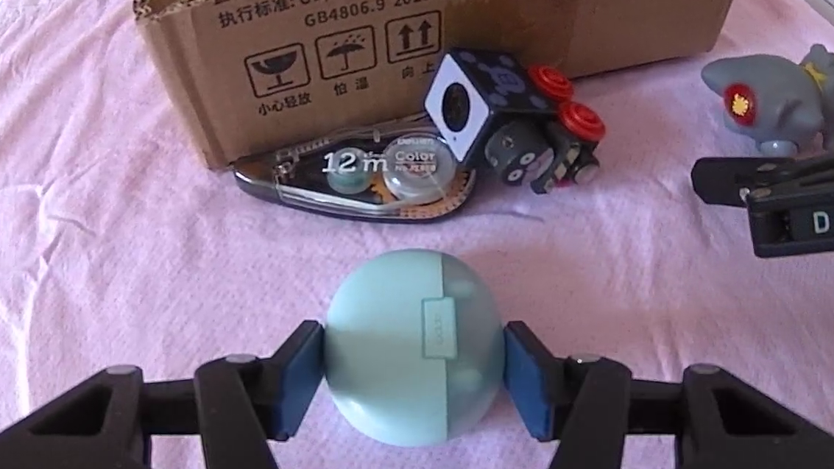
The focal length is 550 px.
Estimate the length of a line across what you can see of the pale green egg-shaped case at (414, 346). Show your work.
Actual size ≈ 5.5 cm
Edge pixels: (414, 249), (414, 447)
Size in the image = 447 − 249 = 198 px
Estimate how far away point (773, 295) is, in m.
0.171
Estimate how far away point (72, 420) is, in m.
0.076
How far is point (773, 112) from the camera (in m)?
0.179
